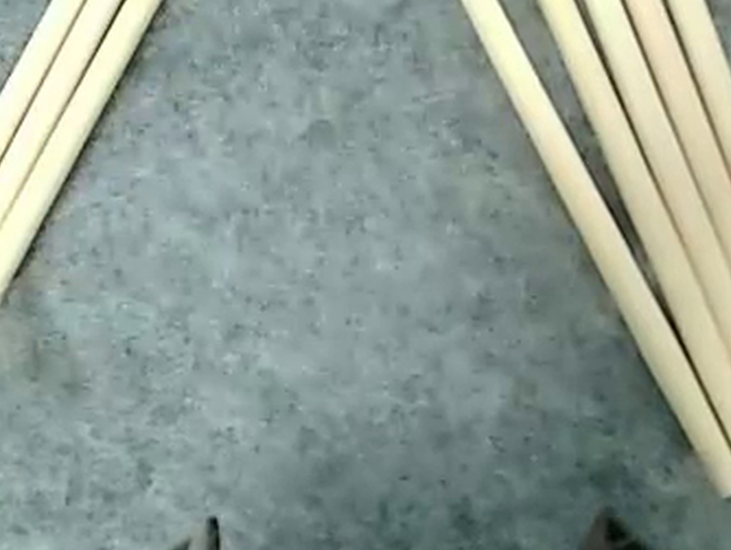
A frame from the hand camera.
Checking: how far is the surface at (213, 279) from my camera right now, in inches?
6 inches

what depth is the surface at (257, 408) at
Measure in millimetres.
157 millimetres

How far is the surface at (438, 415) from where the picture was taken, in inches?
6 inches

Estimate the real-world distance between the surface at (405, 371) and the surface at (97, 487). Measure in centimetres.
5 centimetres

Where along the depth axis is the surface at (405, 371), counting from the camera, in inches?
6 inches

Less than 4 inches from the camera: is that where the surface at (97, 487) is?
no

